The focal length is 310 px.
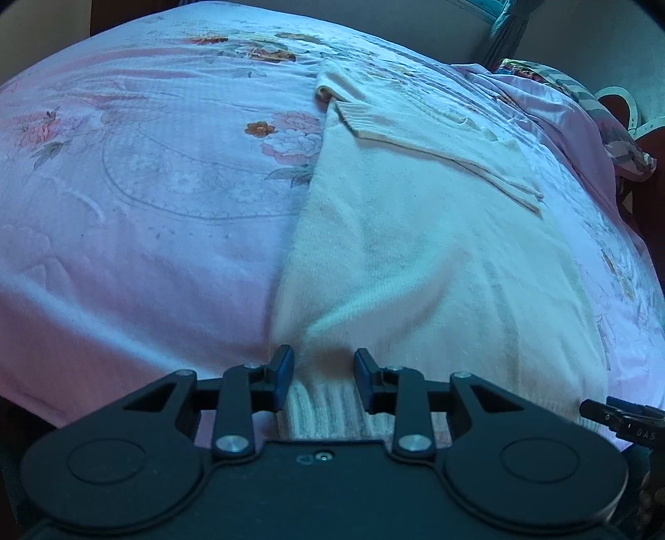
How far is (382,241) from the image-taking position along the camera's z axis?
0.721ft

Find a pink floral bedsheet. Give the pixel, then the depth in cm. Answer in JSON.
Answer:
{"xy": [145, 187], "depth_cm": 19.1}

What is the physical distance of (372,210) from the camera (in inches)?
9.33

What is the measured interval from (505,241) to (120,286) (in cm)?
34.4

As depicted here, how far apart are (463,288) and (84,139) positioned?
37.0 cm

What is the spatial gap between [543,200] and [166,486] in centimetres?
57.8

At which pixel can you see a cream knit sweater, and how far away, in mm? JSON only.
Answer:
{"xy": [407, 258], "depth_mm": 216}

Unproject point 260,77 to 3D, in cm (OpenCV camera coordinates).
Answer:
(-9.2, -29.5, 37.0)

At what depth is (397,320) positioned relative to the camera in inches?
7.19

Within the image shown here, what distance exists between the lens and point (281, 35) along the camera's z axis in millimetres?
574

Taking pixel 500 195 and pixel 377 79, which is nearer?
pixel 500 195

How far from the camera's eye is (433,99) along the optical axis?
0.531 m

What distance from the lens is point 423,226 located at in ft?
0.811

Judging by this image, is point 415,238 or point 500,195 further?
point 500,195

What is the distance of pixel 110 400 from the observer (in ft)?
0.370

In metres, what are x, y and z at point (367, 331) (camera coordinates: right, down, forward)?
(0.024, 0.028, 0.171)

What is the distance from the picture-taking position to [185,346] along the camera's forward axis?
14.1 centimetres

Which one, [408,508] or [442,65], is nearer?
[408,508]

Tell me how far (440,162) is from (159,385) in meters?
0.370
